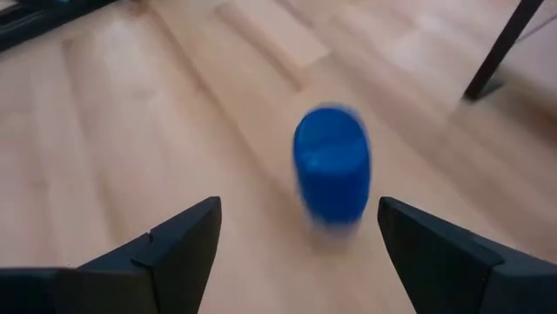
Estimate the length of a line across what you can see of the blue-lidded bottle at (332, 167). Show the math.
Actual size: about 3.9 cm
Edge pixels: (294, 167), (370, 167)
Apparent size = 370 - 294 = 76 px
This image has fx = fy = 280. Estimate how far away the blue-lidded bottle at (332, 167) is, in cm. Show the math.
Depth = focal length * actual size / apparent size = 280 * 3.9 / 76 = 14.4 cm
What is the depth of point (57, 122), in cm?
31.5
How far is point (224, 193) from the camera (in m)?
0.241
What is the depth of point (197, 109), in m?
0.294
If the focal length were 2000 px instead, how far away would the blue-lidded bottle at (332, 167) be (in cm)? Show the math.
Depth = focal length * actual size / apparent size = 2000 * 3.9 / 76 = 102.6 cm
